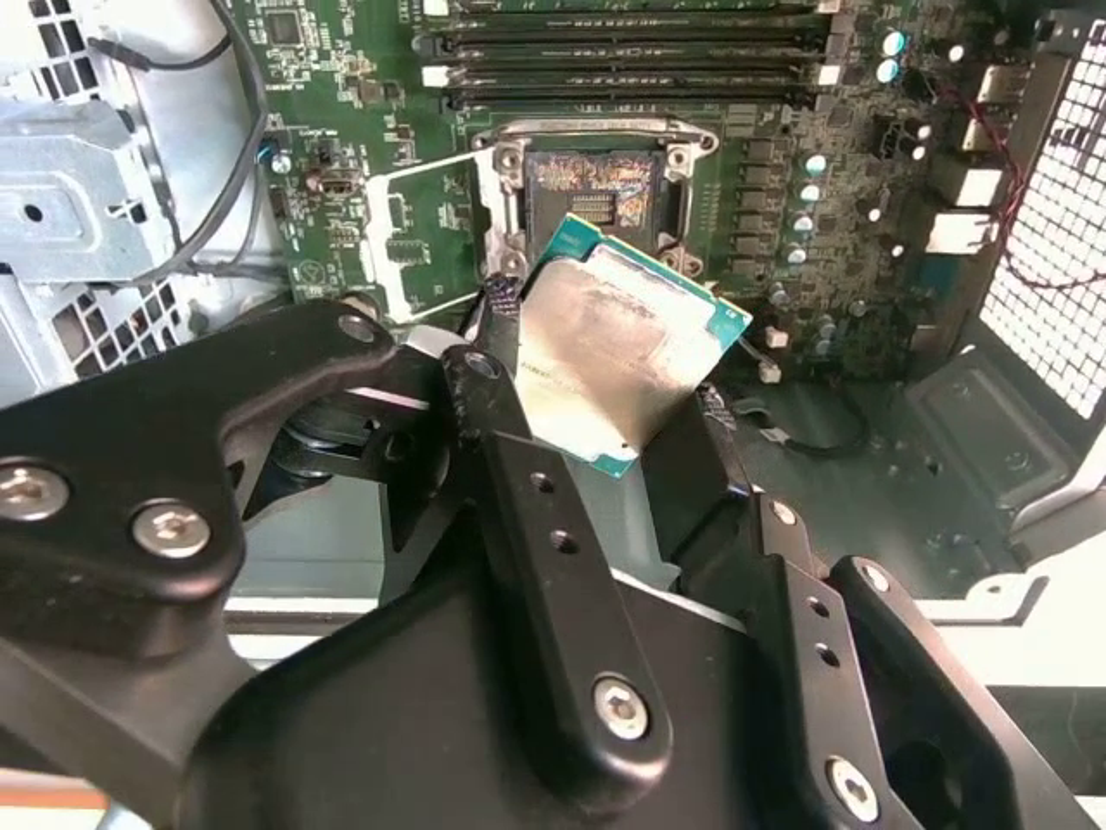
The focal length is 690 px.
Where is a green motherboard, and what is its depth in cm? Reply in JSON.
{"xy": [754, 139], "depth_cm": 28.2}
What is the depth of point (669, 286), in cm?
13.7
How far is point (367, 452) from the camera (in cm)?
10.4
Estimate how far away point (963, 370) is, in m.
0.283
